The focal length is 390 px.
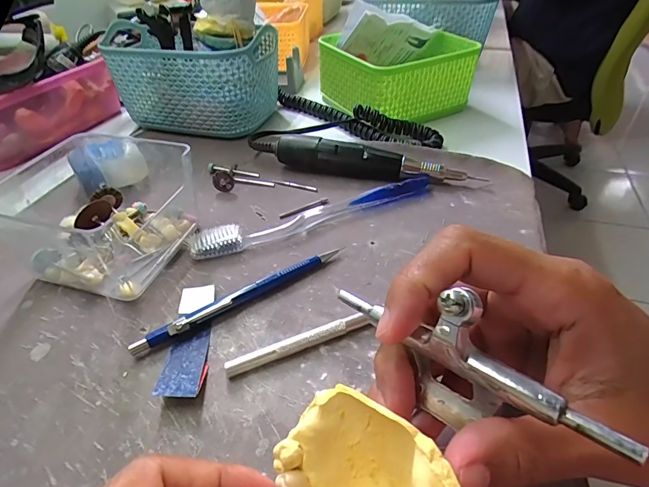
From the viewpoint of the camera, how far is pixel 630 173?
2.04 meters

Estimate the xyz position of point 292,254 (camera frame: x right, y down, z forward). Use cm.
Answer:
(-2.2, 0.7, 26.4)

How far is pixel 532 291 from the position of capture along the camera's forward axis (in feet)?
0.43

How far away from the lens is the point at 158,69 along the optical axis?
1.178 feet

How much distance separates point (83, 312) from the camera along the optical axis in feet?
0.75

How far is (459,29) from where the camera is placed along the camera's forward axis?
0.52 m

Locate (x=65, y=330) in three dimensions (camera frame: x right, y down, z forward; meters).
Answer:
(-0.151, 0.050, 0.218)

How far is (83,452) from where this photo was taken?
0.17 metres

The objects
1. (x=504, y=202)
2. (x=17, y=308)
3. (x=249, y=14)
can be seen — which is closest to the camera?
(x=17, y=308)

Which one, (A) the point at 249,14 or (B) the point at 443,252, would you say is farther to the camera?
(A) the point at 249,14

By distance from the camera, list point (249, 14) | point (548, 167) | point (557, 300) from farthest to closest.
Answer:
point (548, 167)
point (249, 14)
point (557, 300)

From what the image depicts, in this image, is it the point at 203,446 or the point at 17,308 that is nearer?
the point at 203,446

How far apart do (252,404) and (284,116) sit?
1.146ft

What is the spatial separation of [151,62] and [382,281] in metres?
0.29

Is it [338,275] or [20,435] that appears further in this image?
[338,275]

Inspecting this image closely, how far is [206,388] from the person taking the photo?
190 mm

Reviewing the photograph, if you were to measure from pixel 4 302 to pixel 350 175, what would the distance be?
10.30 inches

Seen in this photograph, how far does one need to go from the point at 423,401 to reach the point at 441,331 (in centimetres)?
3.8

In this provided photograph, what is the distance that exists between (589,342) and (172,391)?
0.559 ft

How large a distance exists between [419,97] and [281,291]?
260mm

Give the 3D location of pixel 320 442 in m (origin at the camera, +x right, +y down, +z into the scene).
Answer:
(-0.002, 0.070, 0.135)

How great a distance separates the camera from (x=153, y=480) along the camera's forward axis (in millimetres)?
106

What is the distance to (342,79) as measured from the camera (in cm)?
41.5
